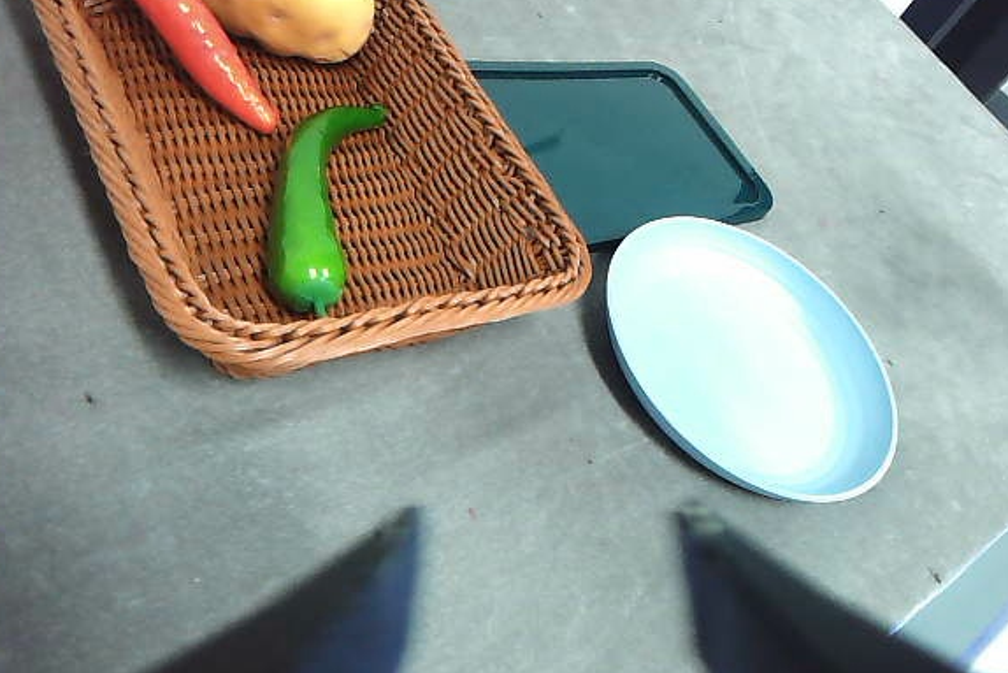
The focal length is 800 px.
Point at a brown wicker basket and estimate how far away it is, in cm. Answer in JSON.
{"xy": [137, 211], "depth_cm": 29.1}
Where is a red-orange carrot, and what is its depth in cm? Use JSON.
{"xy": [188, 25], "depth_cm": 37.7}
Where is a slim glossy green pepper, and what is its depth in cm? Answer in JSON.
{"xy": [306, 213], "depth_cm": 34.9}
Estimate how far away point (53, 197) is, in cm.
35.0
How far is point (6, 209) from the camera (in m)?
0.337
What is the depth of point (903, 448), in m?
0.512
